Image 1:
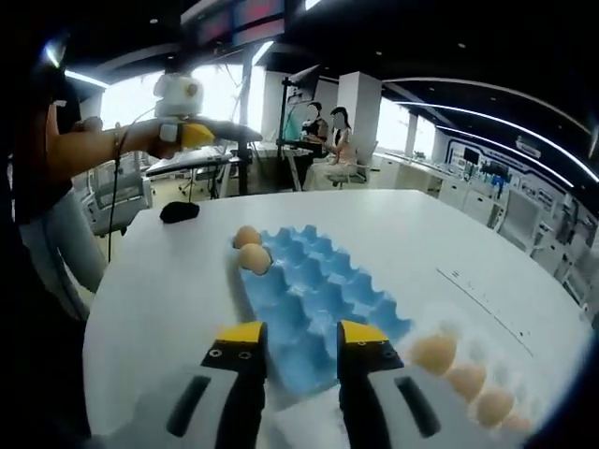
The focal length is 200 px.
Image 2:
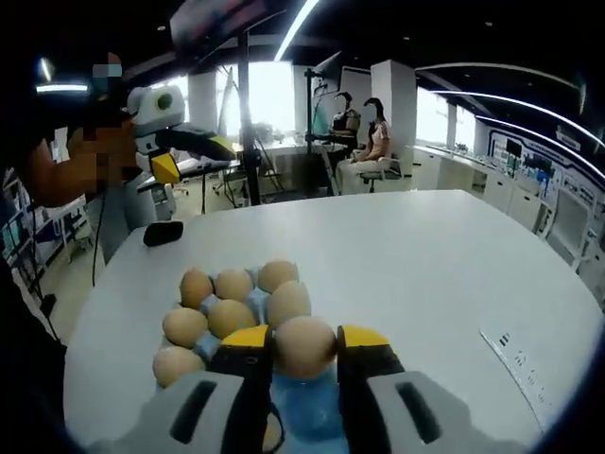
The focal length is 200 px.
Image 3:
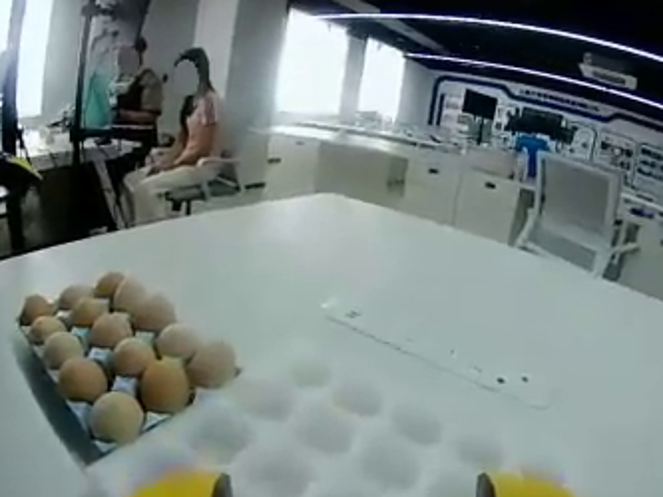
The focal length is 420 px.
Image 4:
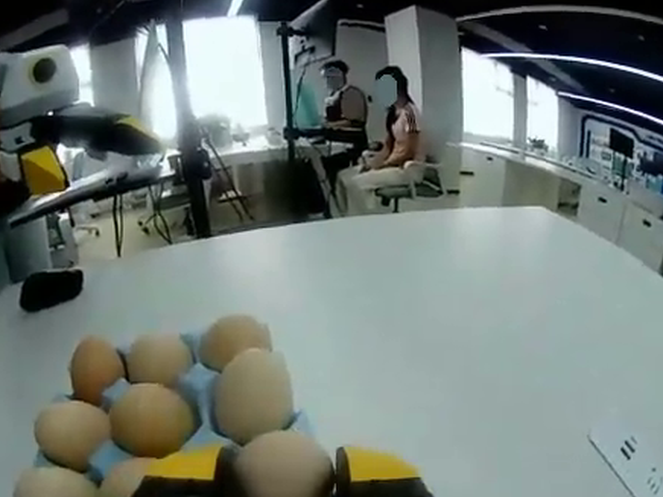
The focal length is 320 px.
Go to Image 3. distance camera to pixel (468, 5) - 433 cm
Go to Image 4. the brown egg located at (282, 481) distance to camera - 8 cm
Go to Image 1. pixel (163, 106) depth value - 19 cm
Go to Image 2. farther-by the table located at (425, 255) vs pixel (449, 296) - 8 cm
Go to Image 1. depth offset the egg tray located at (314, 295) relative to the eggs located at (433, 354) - 9 cm
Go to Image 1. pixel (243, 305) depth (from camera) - 21 cm
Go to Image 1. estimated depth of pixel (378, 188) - 307 cm
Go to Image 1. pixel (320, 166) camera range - 206 cm
